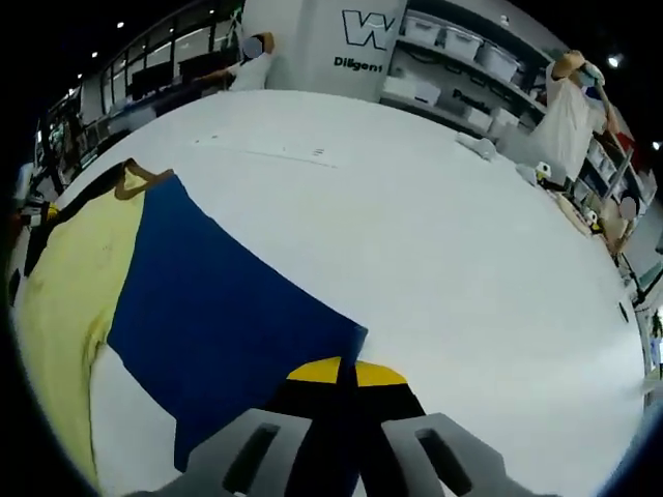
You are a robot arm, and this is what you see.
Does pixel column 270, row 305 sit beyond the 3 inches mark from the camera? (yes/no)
yes
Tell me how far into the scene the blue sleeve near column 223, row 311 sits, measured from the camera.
0.123 meters
